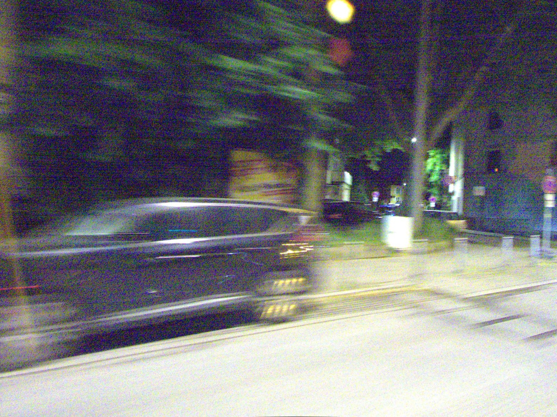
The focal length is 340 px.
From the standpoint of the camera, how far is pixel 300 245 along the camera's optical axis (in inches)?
195

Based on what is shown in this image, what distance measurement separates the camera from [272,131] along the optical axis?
1019 cm

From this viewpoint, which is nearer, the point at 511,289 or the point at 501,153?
the point at 511,289

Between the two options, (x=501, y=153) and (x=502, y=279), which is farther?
(x=501, y=153)

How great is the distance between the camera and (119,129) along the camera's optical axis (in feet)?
35.5

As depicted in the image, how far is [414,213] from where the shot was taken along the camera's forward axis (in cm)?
1239

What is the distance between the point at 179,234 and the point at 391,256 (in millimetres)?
8360

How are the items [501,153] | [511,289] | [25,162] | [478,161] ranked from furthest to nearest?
[478,161], [501,153], [25,162], [511,289]

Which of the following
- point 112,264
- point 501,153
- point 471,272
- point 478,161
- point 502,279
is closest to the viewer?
point 112,264

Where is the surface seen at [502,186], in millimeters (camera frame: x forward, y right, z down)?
(23481, 15938, -1537)

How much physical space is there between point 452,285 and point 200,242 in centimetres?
557

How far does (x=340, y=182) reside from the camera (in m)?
34.5

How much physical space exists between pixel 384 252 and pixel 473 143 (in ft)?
64.7

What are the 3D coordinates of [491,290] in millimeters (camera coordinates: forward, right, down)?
(6822, 4395, 1628)

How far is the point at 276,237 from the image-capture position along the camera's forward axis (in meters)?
4.66

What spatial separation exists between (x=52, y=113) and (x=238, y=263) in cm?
566

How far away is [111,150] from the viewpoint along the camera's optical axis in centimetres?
856

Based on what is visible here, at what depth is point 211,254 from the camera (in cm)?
426

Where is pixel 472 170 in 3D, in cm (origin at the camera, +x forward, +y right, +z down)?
(2557, 1499, -283)

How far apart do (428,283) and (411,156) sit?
6511 mm

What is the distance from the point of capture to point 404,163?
15043mm

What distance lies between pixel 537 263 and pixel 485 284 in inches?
171

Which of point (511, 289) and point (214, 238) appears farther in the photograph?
point (511, 289)
